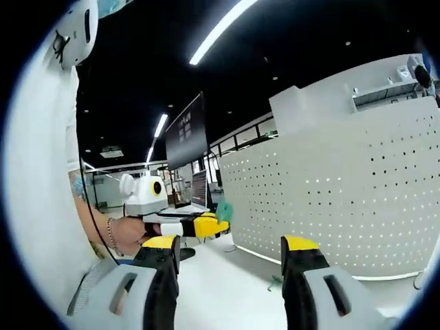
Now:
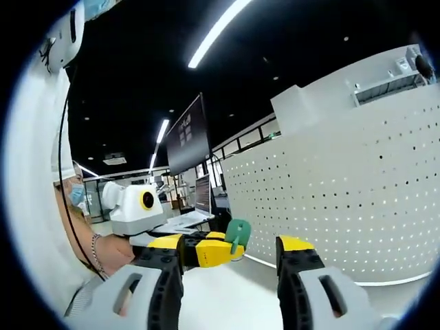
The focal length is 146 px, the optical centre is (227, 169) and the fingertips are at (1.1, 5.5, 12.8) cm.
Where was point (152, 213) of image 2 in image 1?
[160, 198]
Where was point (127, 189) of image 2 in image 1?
[140, 180]
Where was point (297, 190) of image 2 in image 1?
[292, 187]
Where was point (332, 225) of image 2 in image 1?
[325, 220]
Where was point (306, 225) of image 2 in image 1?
[301, 220]
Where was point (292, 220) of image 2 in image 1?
[287, 215]
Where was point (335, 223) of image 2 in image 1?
[328, 219]
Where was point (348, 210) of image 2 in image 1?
[341, 206]
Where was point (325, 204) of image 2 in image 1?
[319, 200]
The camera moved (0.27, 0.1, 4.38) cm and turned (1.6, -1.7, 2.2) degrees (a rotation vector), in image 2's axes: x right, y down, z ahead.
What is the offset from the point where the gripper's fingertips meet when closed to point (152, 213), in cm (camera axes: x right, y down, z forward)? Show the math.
Same point in image 1: (160, 198)
Lens distortion: too large to triangulate
Depth by eye ≈ 17.4 cm
Right of the camera ≈ -10.4 cm
Down from the camera ≈ 6.1 cm
From the fingertips = (right, down, depth) − fingertips = (-10.4, 6.1, 17.4) − (1.1, 5.5, 12.8) = (-11.5, 0.6, 4.6) cm
Between the fingers? no
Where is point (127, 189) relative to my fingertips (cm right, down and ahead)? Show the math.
Same point in image 1: (140, 180)
Lens distortion: too large to triangulate
Depth by eye ≈ 15.5 cm
Right of the camera ≈ -13.0 cm
Down from the camera ≈ 2.6 cm
From the fingertips = (right, down, depth) − fingertips = (-13.0, 2.6, 15.5) − (1.1, 5.5, 12.8) = (-14.1, -2.9, 2.7) cm
Between the fingers? no
